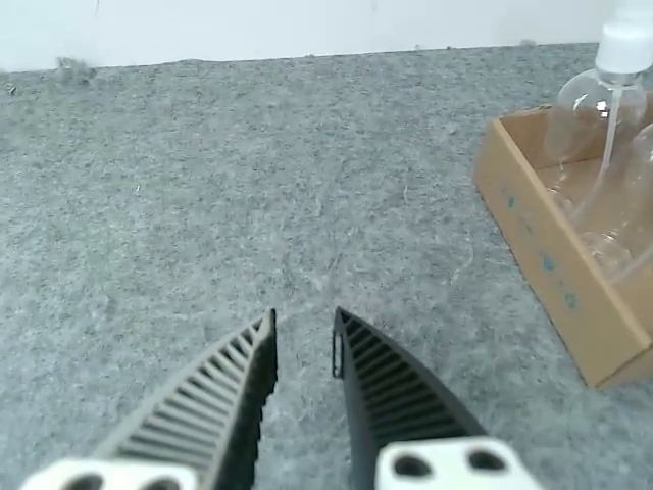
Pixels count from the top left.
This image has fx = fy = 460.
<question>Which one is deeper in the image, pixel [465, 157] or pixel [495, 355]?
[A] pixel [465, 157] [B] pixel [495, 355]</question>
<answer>[A] pixel [465, 157]</answer>
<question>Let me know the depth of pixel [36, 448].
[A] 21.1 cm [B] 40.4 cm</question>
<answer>[A] 21.1 cm</answer>
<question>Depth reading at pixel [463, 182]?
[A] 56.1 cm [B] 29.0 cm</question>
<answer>[B] 29.0 cm</answer>
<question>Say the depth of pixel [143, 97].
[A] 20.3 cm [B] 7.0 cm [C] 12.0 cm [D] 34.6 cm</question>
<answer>[D] 34.6 cm</answer>
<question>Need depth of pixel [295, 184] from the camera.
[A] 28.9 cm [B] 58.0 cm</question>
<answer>[A] 28.9 cm</answer>
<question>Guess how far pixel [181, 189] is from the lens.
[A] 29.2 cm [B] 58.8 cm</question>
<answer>[A] 29.2 cm</answer>
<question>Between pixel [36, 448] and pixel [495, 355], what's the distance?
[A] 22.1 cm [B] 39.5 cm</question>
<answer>[A] 22.1 cm</answer>
